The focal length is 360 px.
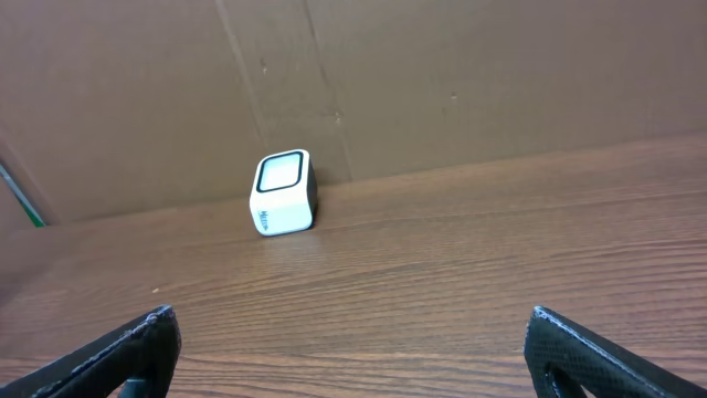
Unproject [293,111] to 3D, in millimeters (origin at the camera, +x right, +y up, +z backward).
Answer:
(-99, 150, -626)

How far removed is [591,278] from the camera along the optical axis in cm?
32.6

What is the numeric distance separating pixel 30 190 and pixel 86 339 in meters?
0.653

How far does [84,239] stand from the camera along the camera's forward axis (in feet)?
2.388

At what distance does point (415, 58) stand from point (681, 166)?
376 millimetres

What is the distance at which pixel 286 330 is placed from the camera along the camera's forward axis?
1.187 feet

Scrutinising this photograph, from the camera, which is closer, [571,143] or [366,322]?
[366,322]

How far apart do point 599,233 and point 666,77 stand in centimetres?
29.5

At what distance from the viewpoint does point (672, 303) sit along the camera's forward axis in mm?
284

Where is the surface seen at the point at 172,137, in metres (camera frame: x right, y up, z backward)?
(-0.349, 0.117, -0.702)

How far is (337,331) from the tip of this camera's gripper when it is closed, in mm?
267

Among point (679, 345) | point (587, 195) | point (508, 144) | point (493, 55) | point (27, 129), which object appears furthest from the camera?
point (27, 129)

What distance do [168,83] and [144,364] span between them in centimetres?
68.2

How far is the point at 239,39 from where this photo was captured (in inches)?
23.12

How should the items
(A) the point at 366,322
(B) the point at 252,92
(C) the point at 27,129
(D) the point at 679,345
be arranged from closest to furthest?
(D) the point at 679,345 < (A) the point at 366,322 < (B) the point at 252,92 < (C) the point at 27,129

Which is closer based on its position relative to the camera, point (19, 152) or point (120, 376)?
point (120, 376)

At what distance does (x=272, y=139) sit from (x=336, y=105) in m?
0.141

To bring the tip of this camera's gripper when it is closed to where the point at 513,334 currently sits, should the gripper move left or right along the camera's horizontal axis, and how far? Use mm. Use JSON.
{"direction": "right", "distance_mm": 135}

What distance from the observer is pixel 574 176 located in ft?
1.609

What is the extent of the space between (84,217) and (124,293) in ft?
1.609

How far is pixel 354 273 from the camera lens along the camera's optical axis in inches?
16.41

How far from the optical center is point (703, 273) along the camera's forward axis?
30.1 cm

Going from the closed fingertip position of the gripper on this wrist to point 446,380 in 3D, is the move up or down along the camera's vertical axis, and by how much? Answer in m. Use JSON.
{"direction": "down", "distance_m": 0.105}

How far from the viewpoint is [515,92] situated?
1.773 feet

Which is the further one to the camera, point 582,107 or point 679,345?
point 582,107

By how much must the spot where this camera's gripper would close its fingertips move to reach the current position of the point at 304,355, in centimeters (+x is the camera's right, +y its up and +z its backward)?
(-4.2, -11.0, -23.3)

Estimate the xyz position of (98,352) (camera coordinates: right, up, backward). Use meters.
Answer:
(-0.048, -0.030, -0.068)
